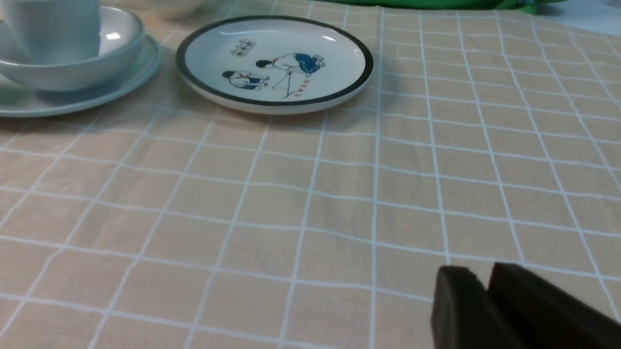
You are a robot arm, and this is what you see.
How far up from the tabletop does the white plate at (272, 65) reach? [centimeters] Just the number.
2.3
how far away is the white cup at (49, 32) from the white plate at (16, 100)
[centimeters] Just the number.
7.4
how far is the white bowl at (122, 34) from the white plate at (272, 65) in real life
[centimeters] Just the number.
14.3
